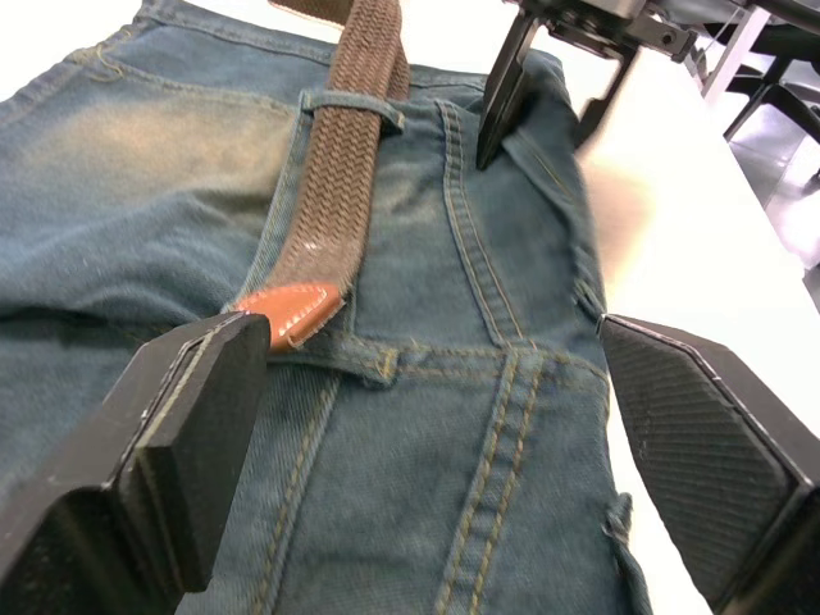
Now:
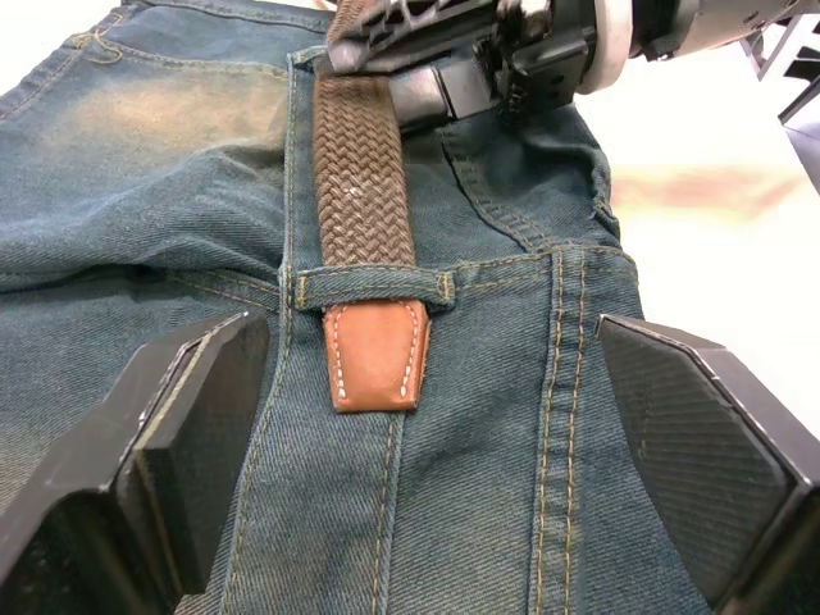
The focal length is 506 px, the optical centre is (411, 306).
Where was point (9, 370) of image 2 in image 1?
out of view
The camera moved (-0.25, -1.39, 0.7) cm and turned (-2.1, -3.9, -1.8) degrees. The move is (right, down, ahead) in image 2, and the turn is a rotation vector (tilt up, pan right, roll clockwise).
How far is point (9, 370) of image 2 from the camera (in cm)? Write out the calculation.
Match in image 1: out of view, so can't triangulate
Estimated depth ≈ 12.7 cm
